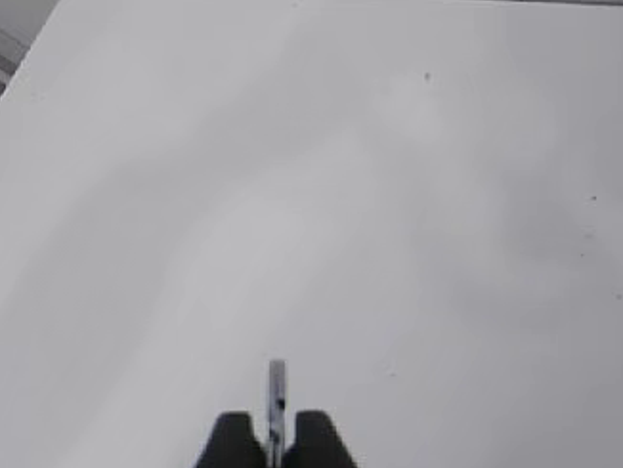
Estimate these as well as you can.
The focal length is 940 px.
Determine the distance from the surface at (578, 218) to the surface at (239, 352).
Approx. 142 mm.
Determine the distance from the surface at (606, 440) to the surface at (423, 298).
Approx. 82 mm.
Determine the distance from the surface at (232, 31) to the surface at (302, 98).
Approx. 89 mm.
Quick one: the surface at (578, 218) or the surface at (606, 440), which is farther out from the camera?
The surface at (578, 218).
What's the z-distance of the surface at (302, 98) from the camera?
Approx. 411 mm.
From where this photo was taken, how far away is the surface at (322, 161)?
Approx. 382 mm.
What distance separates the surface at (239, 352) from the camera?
Approx. 362 mm.
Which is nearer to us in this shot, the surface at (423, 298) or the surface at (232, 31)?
The surface at (423, 298).
